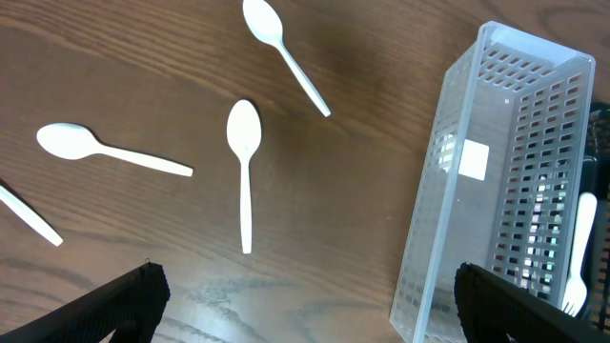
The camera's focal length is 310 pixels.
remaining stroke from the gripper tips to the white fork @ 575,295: 19 centimetres.
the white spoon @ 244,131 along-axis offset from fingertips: 26 centimetres.
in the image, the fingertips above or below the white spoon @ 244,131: Below.
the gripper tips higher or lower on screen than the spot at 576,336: Higher.
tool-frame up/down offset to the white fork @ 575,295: 22 centimetres down.
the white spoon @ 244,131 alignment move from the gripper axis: 7 centimetres to the left, 4 centimetres down.
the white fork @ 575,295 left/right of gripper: Right.
